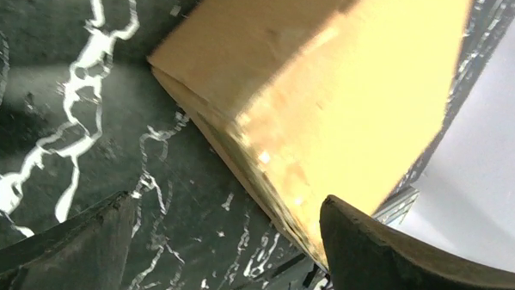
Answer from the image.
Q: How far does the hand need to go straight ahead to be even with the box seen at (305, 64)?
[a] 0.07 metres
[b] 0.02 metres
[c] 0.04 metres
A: [c]
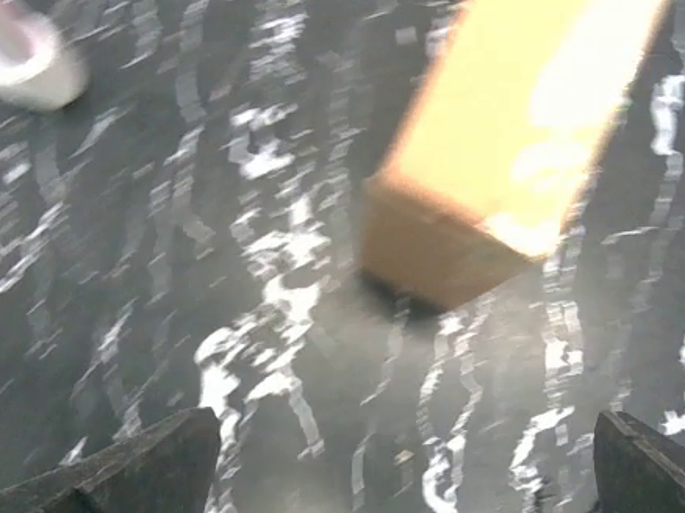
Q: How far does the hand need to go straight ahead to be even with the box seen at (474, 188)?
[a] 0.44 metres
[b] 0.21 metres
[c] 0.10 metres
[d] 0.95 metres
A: [c]
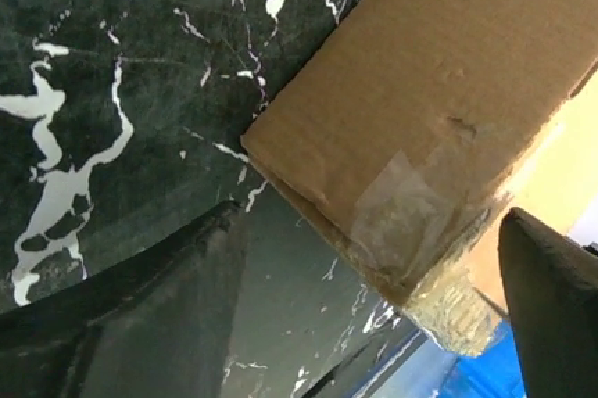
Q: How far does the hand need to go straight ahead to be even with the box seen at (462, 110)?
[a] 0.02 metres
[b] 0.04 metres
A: [a]
